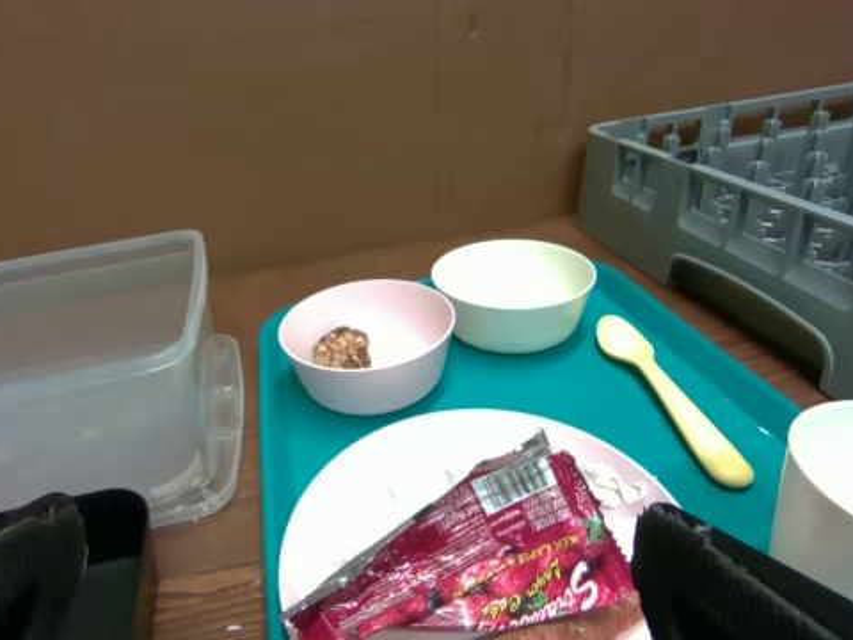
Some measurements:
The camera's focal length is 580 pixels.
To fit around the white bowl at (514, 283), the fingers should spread 9.3 centimeters.
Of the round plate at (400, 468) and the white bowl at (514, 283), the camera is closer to the round plate.
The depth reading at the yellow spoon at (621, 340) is 39.4 centimeters.
